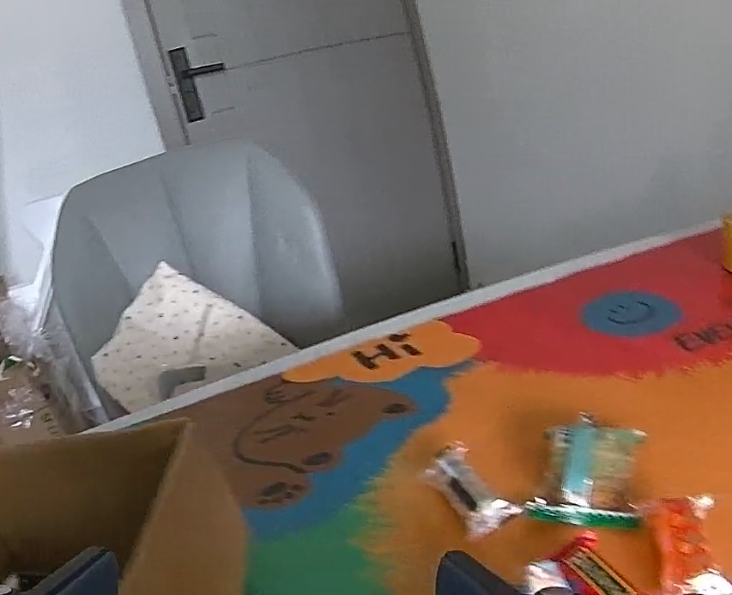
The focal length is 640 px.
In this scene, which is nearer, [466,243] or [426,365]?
[426,365]

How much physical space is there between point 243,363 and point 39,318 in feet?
3.214

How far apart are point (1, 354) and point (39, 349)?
0.385ft

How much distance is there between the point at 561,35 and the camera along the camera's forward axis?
139.9 cm

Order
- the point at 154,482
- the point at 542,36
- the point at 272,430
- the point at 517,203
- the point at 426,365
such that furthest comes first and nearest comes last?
the point at 517,203, the point at 542,36, the point at 426,365, the point at 272,430, the point at 154,482

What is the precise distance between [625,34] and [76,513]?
1323mm

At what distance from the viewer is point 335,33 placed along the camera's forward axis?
198.2 cm

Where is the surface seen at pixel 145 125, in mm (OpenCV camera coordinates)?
(-658, -549, 1858)

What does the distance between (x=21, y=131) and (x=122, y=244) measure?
95.5 cm

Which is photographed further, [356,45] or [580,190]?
[356,45]

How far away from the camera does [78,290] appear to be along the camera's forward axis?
1.025 meters

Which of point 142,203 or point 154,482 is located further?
point 142,203

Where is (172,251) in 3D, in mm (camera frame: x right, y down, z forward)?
(-348, -89, 1137)

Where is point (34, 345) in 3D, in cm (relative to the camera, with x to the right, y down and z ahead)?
(-94.9, 11.6, 167.5)

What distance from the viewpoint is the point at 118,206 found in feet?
3.626

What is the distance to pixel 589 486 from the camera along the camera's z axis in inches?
13.10

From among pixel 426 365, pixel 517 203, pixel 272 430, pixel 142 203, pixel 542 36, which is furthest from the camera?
pixel 517 203

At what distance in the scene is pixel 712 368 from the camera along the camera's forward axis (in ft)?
1.473

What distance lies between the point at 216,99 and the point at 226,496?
1804 mm

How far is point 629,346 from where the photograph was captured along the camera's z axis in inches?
19.98

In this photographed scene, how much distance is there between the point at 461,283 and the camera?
7.840ft

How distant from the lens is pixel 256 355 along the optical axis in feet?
3.558

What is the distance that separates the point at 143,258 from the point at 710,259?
35.91 inches
